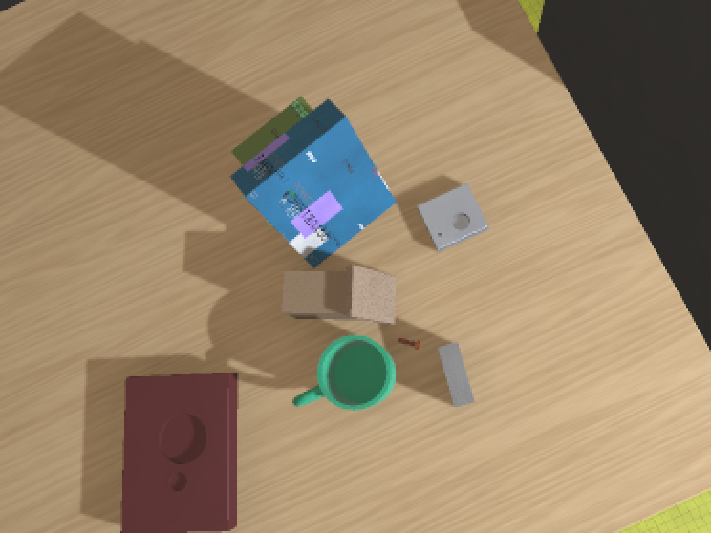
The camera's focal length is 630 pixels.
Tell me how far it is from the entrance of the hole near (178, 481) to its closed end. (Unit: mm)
5 mm
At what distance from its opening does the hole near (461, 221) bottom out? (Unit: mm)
7 mm
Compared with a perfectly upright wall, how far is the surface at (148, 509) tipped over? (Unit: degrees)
90 degrees
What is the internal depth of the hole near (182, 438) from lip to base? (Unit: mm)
7 mm
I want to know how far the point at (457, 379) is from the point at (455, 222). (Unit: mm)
172 mm
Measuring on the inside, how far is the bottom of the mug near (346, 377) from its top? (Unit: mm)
55 mm
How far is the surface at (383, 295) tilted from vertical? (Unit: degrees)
28 degrees
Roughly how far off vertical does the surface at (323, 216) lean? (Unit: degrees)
21 degrees
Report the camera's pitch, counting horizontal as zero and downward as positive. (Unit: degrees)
75 degrees
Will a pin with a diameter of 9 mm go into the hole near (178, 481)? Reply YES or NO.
YES
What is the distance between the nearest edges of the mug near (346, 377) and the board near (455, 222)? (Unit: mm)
120 mm
